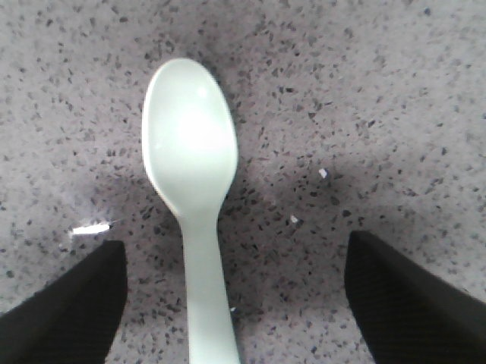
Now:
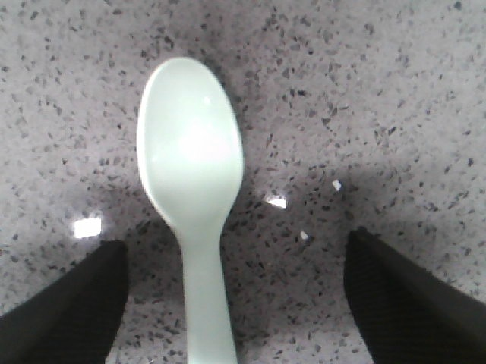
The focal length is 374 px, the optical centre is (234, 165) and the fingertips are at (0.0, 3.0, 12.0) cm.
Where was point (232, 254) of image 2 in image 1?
[228, 237]
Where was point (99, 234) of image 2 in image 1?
[106, 219]
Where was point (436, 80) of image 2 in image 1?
[410, 78]
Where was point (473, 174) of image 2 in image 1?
[446, 162]
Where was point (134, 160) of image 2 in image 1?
[138, 151]
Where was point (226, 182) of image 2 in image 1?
[222, 170]
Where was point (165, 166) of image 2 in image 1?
[167, 156]
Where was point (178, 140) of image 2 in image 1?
[179, 132]
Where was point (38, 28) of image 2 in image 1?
[52, 34]
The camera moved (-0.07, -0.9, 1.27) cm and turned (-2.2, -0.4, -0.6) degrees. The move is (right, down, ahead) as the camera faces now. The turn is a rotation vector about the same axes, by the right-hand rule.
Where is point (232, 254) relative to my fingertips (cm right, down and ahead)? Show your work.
In image 1: (228, 237)
Lens distortion: small
Without the rotation = (228, 237) rotated by (2.2, 0.4, 0.6) degrees = (230, 222)
Parallax in y = 222 - 254 = -32 px
Pixels from centre = 222 - 165 = 57 px
Depth = (focal length * move down - pixels from centre * move ahead) / parallax = (374 * (-0.9) - 57 * 1.27) / (-32) = (-336.6 - 72.39) / (-32) = -408.99 / (-32) = 12.8 cm
Right of the camera = (x - centre x) * depth / focal length = (232 - 234) * 12.8 / 374 = -0.1 cm
Down from the camera = (y - centre y) * depth / focal length = (254 - 165) * 12.8 / 374 = 3.0 cm
From the fingertips = (right, down, depth) - fingertips = (-0.1, 3.0, 12.8) - (0.0, 3.0, 12.0) = (-0.1, 0.0, 0.8) cm
Between the fingers? maybe
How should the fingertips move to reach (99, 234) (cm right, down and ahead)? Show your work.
In image 1: (106, 219)
Lens distortion: small
Without the rotation = (106, 219) rotated by (2.2, 0.4, 0.6) degrees = (109, 203)
Parallax in y = 203 - 234 = -31 px
Pixels from centre = 203 - 165 = 38 px
Depth = (focal length * move down - pixels from centre * move ahead) / parallax = (374 * (-0.9) - 38 * 1.27) / (-31) = (-336.6 - 48.26) / (-31) = -384.86 / (-31) = 12.4 cm
Right of the camera = (x - centre x) * depth / focal length = (99 - 234) * 12.4 / 374 = -4.5 cm
Down from the camera = (y - centre y) * depth / focal length = (234 - 165) * 12.4 / 374 = 2.3 cm
From the fingertips = (right, down, depth) - fingertips = (-4.5, 2.3, 12.4) - (0.0, 3.0, 12.0) = (-4.5, -0.7, 0.4) cm
Between the fingers? maybe
